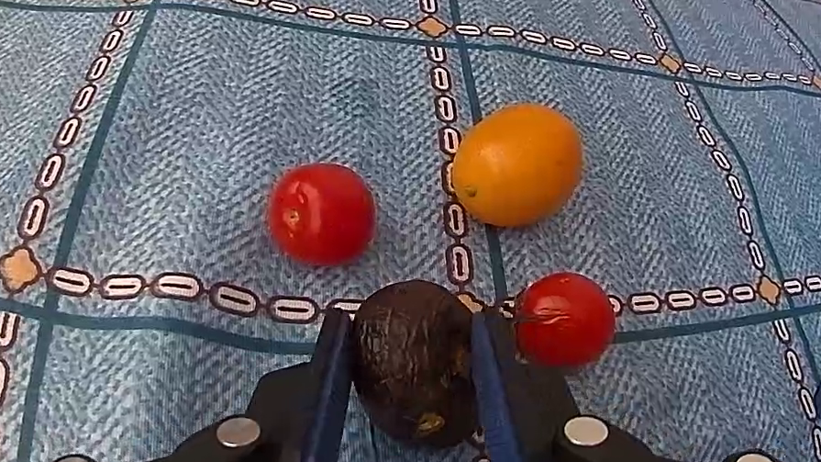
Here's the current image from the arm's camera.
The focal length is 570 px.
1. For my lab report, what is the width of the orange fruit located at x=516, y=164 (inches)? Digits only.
1.7
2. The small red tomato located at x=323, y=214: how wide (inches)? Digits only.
1.1
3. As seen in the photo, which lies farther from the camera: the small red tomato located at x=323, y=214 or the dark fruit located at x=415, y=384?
small red tomato
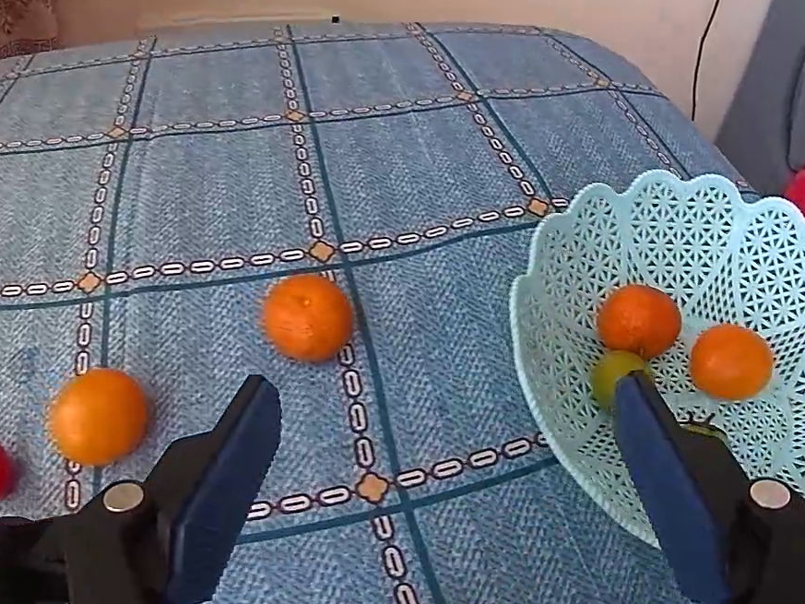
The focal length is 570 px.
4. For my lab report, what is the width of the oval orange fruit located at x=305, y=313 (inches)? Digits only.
1.5
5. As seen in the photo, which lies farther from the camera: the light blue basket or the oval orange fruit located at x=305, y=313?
light blue basket
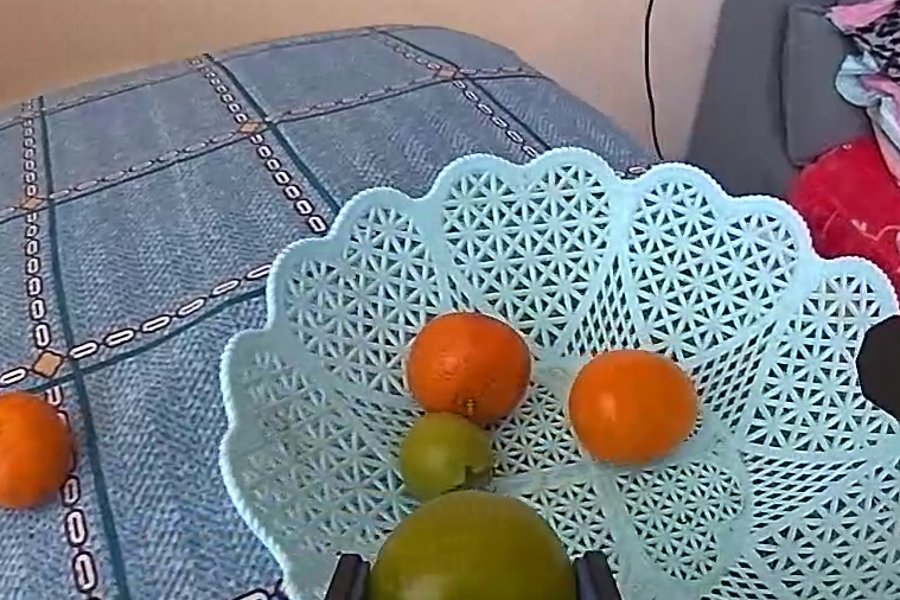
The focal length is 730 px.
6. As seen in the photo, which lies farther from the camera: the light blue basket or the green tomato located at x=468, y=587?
light blue basket
